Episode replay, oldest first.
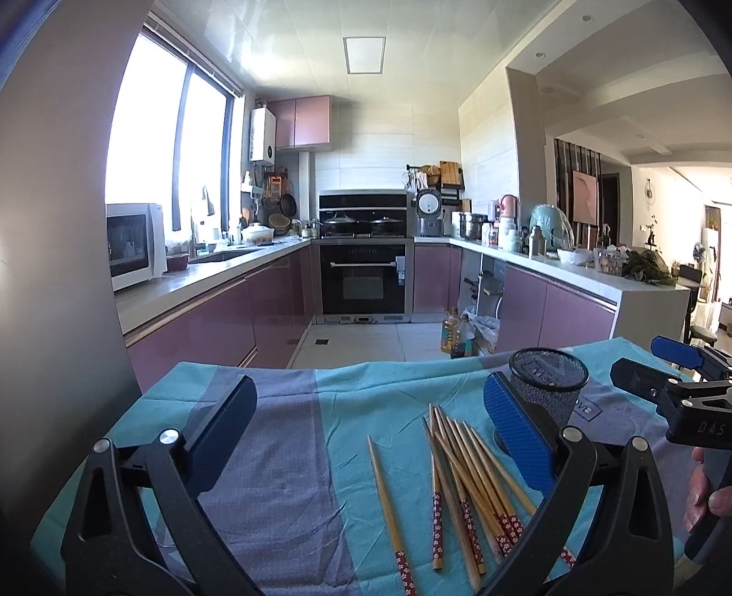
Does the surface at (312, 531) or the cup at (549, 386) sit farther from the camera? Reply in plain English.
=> The cup at (549, 386) lies farther out.
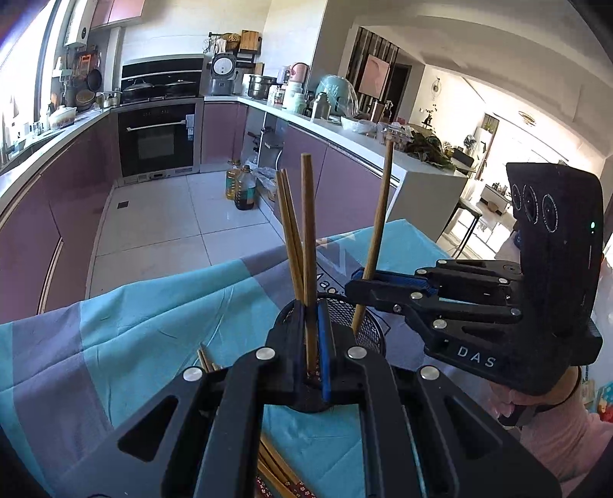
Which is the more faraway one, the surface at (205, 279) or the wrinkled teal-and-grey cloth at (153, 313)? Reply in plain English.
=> That's the surface at (205, 279).
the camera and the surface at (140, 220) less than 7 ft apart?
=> Yes.
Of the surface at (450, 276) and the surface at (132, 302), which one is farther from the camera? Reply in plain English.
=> The surface at (132, 302), by depth.
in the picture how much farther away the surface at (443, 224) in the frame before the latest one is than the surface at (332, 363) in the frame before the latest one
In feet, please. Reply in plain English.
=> That's about 2.2 ft.
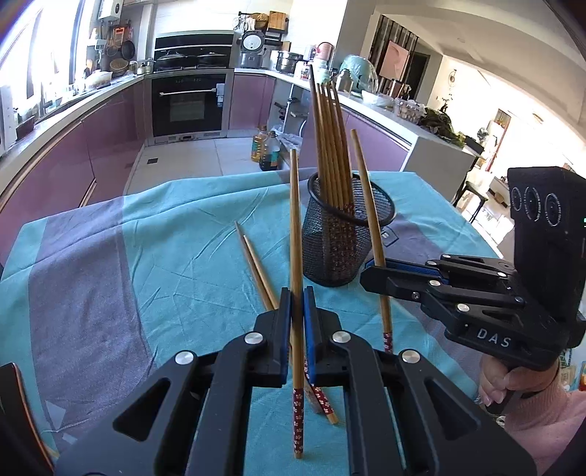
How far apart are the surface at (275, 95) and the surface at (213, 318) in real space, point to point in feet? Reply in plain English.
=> The distance is about 6.9 ft.
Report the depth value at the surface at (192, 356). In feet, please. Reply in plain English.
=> I'd estimate 0.2 ft.
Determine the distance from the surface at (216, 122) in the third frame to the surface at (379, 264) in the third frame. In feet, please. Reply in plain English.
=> Somewhere around 7.7 ft.
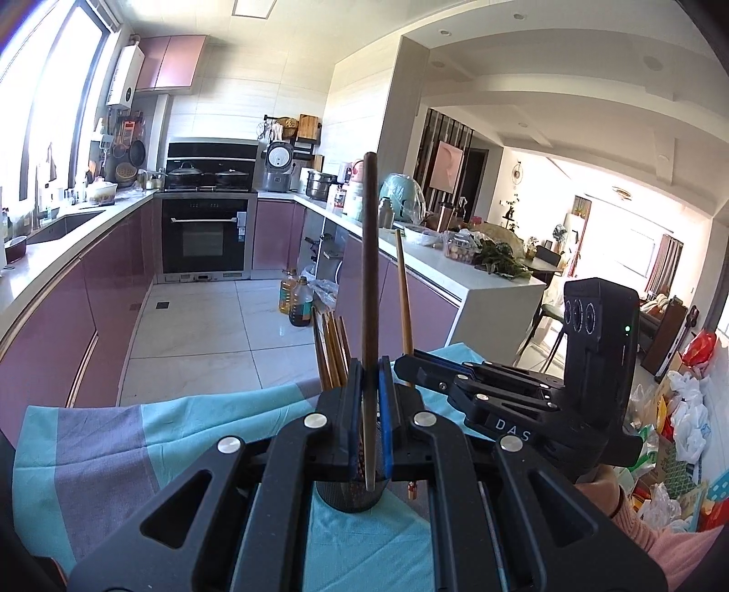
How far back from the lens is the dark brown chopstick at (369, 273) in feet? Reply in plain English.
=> Estimated at 0.4 ft.
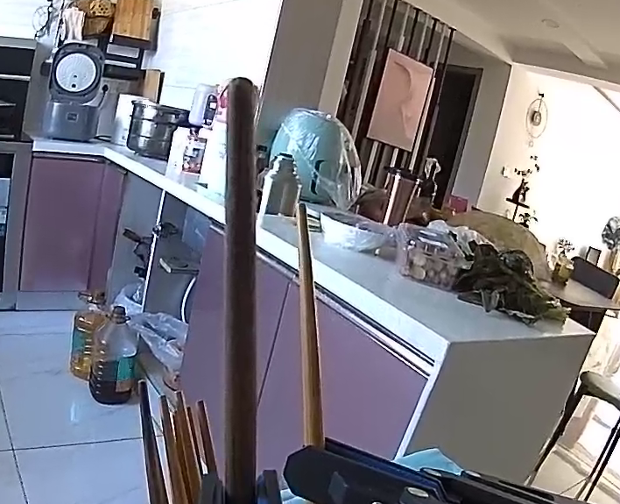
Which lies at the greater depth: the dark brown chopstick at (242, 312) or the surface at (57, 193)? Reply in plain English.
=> That would be the surface at (57, 193).
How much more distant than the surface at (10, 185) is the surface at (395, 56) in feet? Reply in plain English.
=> Just about 5.5 ft.
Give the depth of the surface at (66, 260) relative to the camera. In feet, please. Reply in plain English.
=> The surface at (66, 260) sits about 7.3 ft away.
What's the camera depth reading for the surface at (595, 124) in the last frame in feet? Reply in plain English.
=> It's about 16.7 ft away.
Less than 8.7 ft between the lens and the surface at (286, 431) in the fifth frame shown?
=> Yes.
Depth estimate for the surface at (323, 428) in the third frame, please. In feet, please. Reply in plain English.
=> About 0.4 ft.
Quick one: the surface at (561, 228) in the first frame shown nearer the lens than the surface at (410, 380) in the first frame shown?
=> No.
